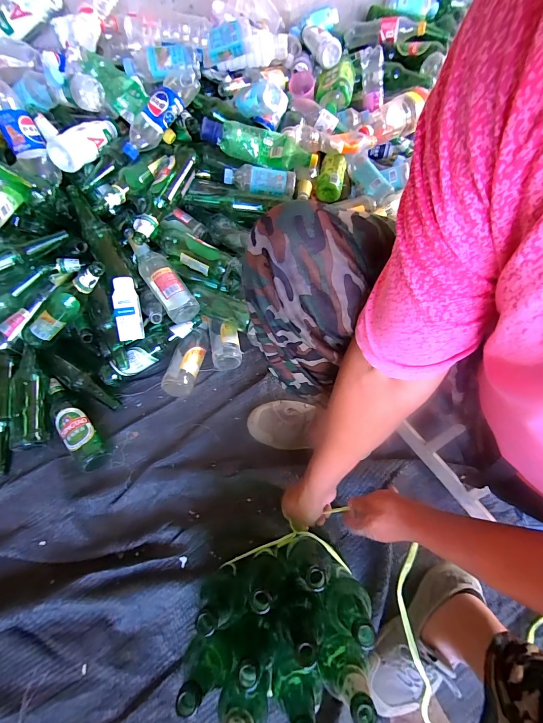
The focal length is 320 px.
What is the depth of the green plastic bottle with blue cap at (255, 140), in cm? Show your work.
Edge pixels: (200, 132), (310, 160)
Actual size ≈ 27.1 cm
Size in the image = √((310 - 200)² + (160 - 132)²) = 114 px
Distance = focal length · actual size / size in the image = 320 · 27.1 / 114 = 76.1 cm
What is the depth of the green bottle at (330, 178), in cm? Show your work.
Edge pixels: (336, 152), (326, 203)
Actual size ≈ 13.4 cm
Size in the image = √((336 - 326)² + (203 - 152)²) = 52 px
Distance = focal length · actual size / size in the image = 320 · 13.4 / 52 = 82.5 cm
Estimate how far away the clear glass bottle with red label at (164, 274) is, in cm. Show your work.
Edge pixels: (128, 235), (192, 320)
Actual size ≈ 24.6 cm
Size in the image = √((192 - 128)² + (320 - 235)²) = 106 px
Distance = focal length · actual size / size in the image = 320 · 24.6 / 106 = 74.3 cm
